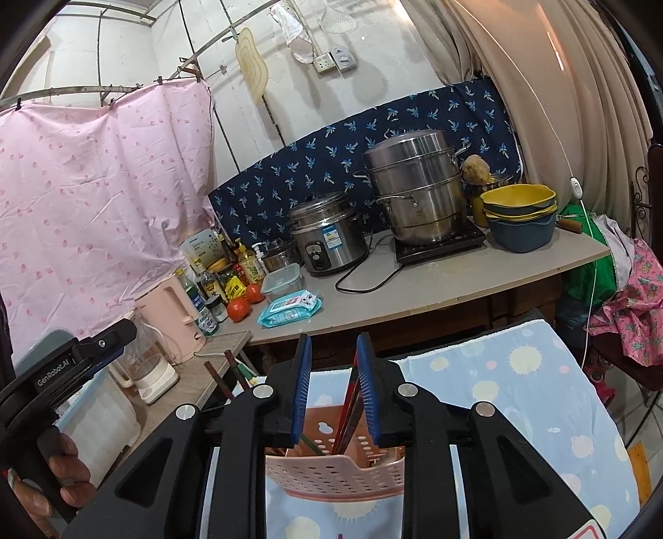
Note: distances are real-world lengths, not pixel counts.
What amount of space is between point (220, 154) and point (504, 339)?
1.428 m

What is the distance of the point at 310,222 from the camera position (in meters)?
0.850

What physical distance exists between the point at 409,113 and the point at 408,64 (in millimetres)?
311

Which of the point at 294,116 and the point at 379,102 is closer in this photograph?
the point at 379,102

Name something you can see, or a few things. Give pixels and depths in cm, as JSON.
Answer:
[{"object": "holder", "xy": [332, 473], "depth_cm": 20.4}]

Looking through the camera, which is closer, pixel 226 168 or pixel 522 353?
pixel 522 353

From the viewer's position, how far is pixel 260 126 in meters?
1.069

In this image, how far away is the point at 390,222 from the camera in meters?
0.776

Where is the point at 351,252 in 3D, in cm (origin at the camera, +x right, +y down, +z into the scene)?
(6.2, -9.1, 88.9)

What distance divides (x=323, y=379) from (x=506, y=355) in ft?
1.132

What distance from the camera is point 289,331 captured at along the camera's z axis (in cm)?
67.4

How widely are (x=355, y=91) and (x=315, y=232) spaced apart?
2.334ft

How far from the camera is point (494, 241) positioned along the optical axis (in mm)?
675

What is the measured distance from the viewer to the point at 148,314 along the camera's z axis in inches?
23.55

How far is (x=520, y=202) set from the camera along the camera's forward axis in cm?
61.6

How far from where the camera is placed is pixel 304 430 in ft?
0.869

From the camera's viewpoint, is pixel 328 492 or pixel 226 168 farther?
pixel 226 168

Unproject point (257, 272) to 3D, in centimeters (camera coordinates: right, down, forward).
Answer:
(-32.7, -2.7, 108.7)
